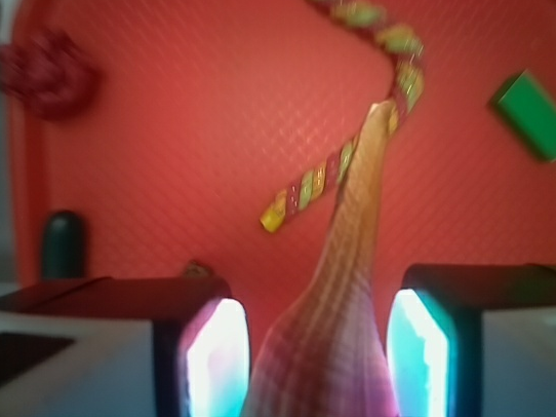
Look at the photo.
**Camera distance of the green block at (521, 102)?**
0.230 m.

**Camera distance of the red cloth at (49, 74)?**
0.183 m.

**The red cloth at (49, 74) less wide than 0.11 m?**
Yep.

